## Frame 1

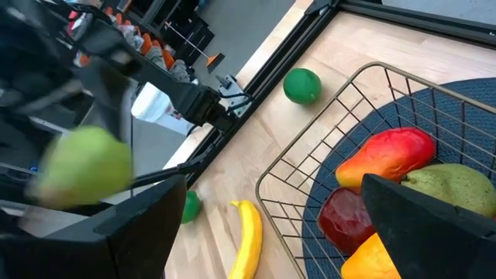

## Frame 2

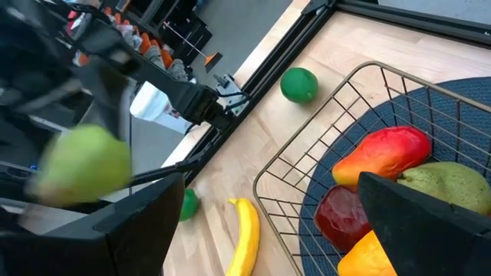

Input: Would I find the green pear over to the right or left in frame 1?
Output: right
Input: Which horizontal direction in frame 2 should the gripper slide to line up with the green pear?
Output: right
